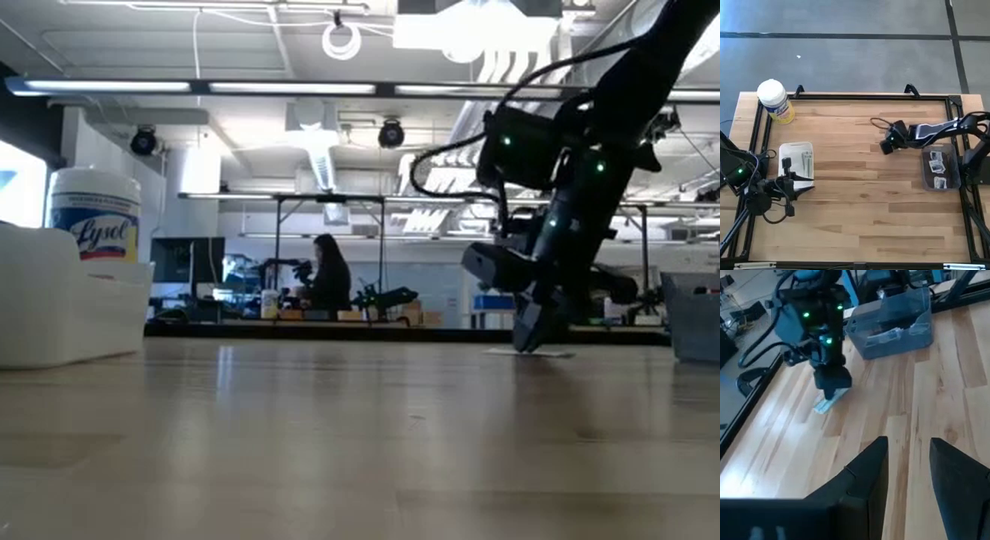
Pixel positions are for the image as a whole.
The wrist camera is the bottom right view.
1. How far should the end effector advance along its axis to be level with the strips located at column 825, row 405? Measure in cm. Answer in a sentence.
The forward offset of the strips located at column 825, row 405 from the gripper's fingertips along the gripper's pointing direction is 39.2 cm.
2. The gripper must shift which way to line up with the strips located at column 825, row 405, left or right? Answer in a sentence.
To center on the strips located at column 825, row 405, the arm must translate left.
